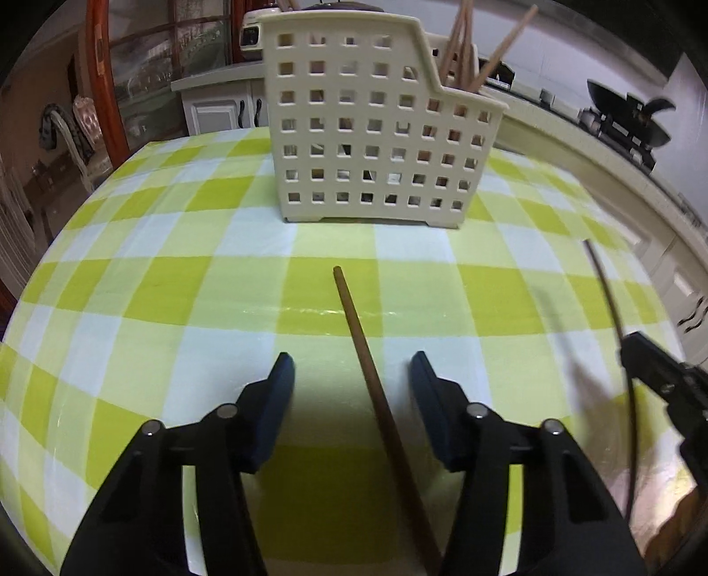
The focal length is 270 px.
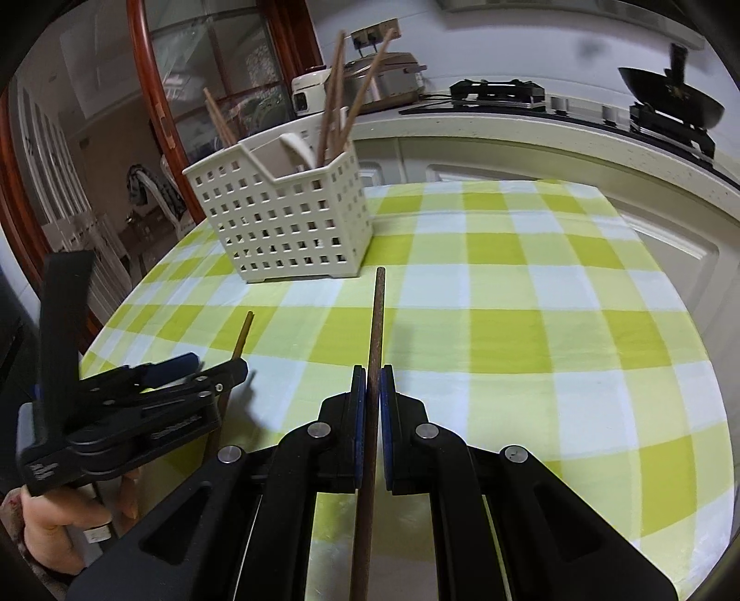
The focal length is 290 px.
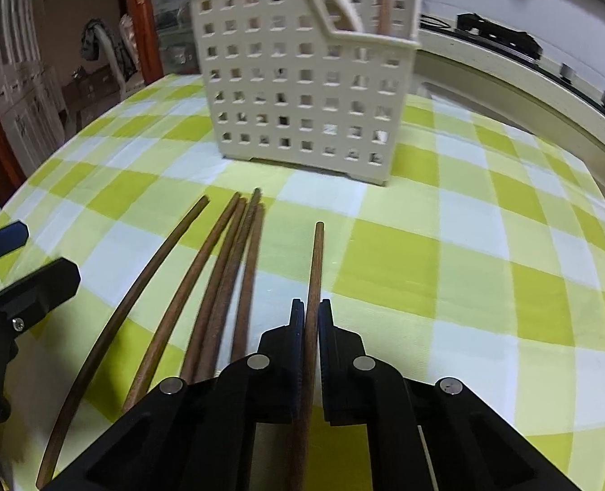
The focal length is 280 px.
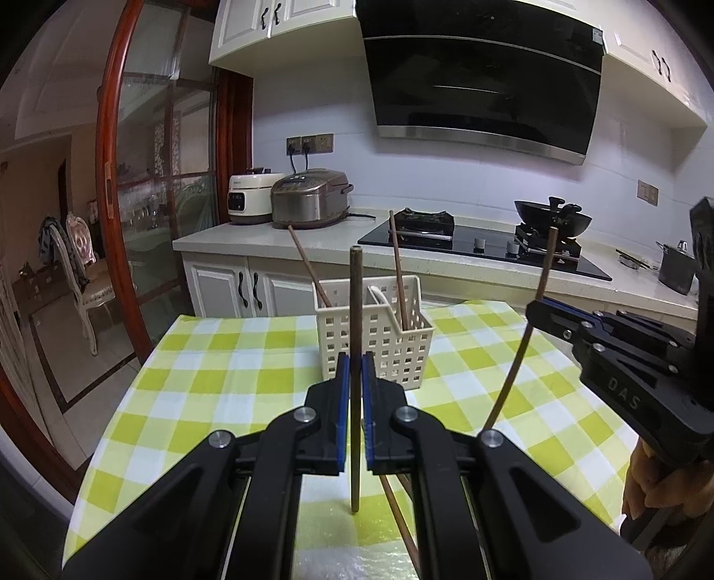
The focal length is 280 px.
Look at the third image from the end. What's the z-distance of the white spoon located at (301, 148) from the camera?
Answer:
0.239 m
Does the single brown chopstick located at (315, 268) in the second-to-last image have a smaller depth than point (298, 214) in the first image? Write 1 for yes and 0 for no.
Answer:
1
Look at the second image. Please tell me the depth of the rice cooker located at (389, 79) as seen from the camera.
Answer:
0.677 m
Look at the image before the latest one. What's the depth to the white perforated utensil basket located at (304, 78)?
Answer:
0.152 m
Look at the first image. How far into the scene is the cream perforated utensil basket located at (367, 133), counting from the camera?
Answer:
0.143 m
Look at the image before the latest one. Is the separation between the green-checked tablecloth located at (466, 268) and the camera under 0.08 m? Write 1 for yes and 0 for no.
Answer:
0
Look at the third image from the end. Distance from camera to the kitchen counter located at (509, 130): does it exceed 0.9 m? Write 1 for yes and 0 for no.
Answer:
0
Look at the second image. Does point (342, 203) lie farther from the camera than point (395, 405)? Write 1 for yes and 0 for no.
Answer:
1
